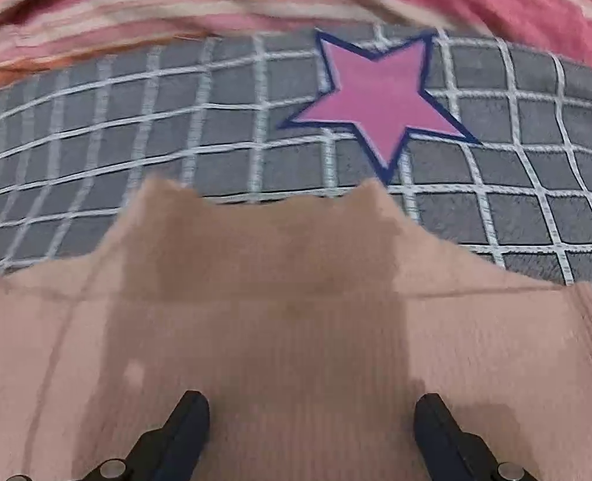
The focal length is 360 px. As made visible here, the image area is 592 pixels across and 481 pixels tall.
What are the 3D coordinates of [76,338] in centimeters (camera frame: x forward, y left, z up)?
(13.3, 9.8, -3.8)

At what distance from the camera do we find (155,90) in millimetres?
241

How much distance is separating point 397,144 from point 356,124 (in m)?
0.028

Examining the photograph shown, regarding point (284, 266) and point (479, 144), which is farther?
point (479, 144)

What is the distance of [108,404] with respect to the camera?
0.113 m

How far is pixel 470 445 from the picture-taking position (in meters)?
0.074

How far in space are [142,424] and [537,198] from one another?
232mm

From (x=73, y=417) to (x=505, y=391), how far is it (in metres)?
0.168

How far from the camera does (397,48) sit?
21.7 centimetres

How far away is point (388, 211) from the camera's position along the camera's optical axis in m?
0.168

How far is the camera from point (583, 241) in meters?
0.162

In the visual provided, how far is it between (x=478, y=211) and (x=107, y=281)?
7.60 inches

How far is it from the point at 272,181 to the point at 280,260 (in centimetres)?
6.4

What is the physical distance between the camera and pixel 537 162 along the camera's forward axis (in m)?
0.196

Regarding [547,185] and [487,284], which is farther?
[547,185]

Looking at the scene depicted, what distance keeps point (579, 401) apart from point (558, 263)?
0.081 meters

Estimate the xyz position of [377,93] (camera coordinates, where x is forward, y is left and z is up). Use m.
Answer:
(0.224, -0.052, 0.100)

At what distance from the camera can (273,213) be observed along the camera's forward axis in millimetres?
175

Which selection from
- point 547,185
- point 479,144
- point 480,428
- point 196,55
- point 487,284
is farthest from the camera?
point 196,55

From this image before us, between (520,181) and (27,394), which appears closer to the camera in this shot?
(27,394)

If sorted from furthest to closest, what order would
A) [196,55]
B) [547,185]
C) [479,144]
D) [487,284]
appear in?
[196,55] → [479,144] → [547,185] → [487,284]

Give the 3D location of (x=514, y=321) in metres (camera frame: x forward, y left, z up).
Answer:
(0.128, -0.091, -0.030)

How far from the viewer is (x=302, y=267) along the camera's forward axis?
0.498ft
